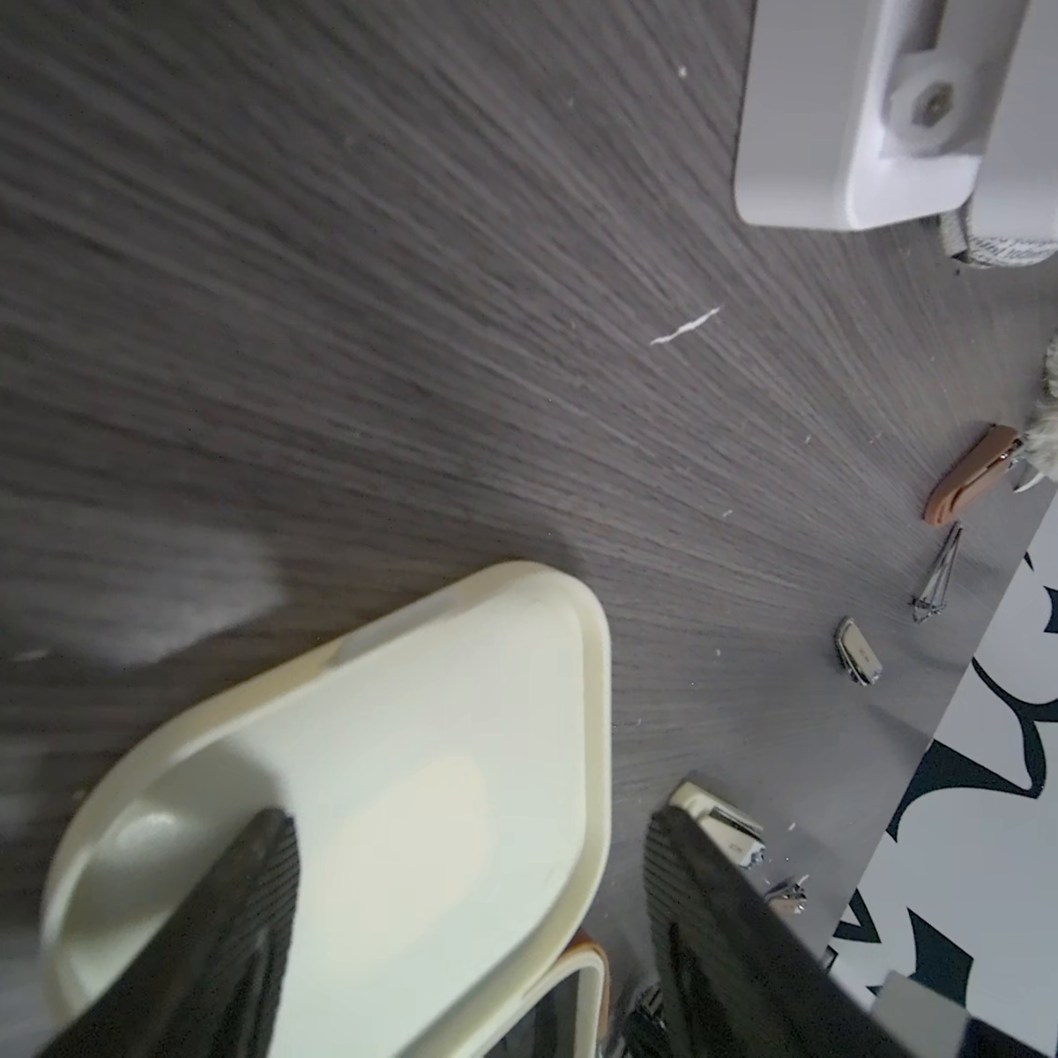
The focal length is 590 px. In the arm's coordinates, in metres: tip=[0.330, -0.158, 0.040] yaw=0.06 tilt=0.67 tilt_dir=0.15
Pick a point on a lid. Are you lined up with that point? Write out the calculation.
Lid: pixel (423, 740)
Spot straight below the gripper: (396, 772)
Offset right in the image ≈ 0.006 m
Offset up in the image ≈ 0.004 m
Image right, in the arm's axes = (cos(yaw), sin(yaw)) = (cos(0.06), sin(0.06)) = (0.998, 0.060)
Image up, in the arm's axes = (-sin(yaw), cos(yaw)) = (-0.060, 0.998)
Move = offset right * image right + offset up * image up = 0.006 * (0.998, 0.060) + 0.004 * (-0.060, 0.998) = (0.006, 0.004) m
Target = tip + move = (0.330, -0.158) + (0.006, 0.004) = (0.336, -0.154) m
Length of the move = sqrt(0.006^2 + 0.004^2) = 0.007 m
Lined up (within 0.02 m)? 0.007 < 0.02, so yes
